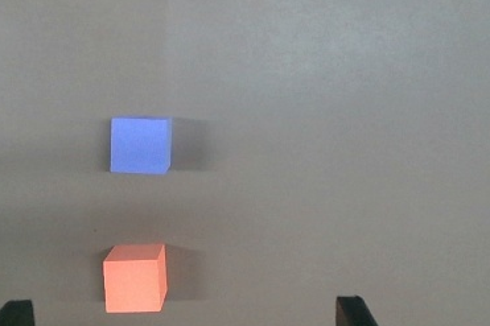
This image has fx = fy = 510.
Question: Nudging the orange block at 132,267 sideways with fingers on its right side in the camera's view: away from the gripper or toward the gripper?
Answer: away from the gripper

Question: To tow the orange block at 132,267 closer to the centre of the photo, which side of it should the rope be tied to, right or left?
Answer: right

